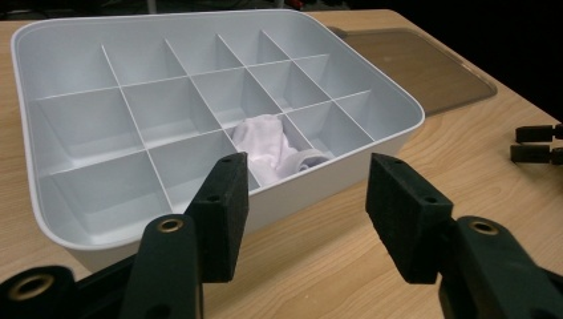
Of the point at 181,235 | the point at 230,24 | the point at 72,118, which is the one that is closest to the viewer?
the point at 181,235

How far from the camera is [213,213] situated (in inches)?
2.93

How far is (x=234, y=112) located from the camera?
1.205ft

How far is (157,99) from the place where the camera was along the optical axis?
11.85 inches

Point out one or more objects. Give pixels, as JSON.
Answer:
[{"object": "cloth", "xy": [271, 149]}]

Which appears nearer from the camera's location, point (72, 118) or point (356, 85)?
point (72, 118)

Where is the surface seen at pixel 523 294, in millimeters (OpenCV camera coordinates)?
(42, 23, 50)

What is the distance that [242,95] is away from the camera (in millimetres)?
359

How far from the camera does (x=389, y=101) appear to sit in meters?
0.340

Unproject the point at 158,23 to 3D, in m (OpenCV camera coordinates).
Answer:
(-0.138, -0.153, 0.322)

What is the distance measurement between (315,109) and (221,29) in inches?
6.39

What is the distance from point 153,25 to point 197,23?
0.165ft

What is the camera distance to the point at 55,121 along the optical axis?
0.256 metres

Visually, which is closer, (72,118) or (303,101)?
(72,118)

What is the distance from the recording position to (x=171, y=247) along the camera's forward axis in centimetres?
6.1

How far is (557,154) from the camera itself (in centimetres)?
40.2

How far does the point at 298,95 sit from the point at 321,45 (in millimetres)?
84

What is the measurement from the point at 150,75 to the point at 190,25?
7.6cm
